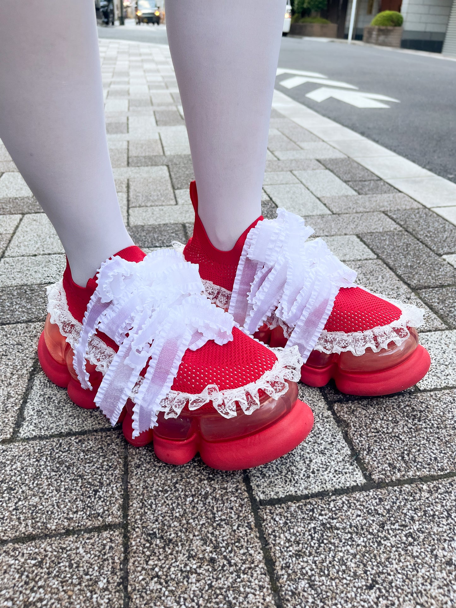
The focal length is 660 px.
Input: distance the red sneaker located at column 172, row 363 and the ruffled ribbon bow located at column 148, row 329
Measure in inches.
Output: 1.4 inches
Input: How far away from the viewer does the white lace ruffle trim located at column 174, row 398 sit, in inches?
Output: 21.8 inches
Input: What does the ruffled ribbon bow located at column 148, row 329 measure across, in inches?
Output: 6.2 inches
